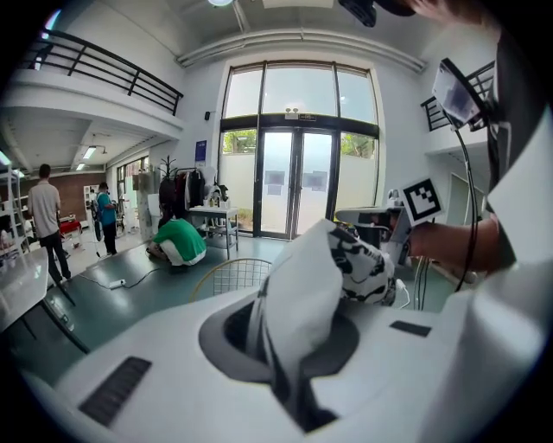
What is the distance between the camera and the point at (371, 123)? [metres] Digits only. 2.04
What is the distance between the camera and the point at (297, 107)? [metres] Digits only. 2.23
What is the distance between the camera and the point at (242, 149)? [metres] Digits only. 2.64
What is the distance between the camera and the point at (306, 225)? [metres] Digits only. 2.76
